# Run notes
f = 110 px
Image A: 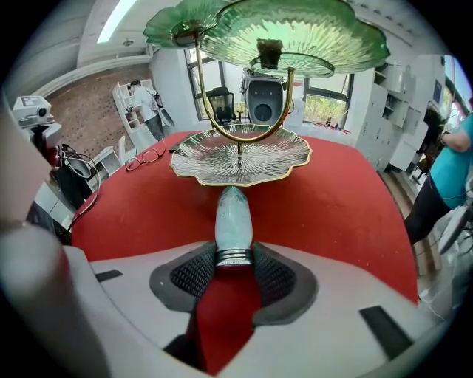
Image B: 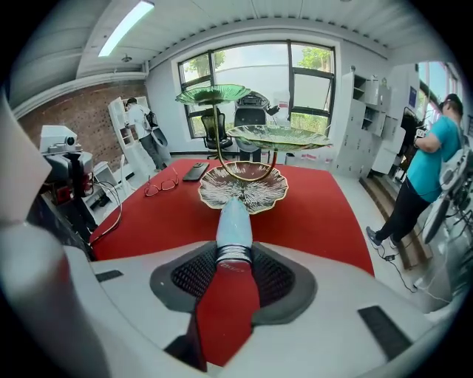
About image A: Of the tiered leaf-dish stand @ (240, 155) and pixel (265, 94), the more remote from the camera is pixel (265, 94).
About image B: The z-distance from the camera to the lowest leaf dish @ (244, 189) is 13 inches.
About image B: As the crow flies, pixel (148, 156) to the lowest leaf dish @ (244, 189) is 120 inches.
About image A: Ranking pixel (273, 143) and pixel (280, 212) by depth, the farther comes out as pixel (273, 143).
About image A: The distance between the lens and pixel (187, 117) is 106 inches.
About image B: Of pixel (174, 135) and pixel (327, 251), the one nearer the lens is pixel (327, 251).
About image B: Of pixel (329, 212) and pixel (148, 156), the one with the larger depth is pixel (148, 156).
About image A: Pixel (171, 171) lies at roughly 9 inches from the camera.
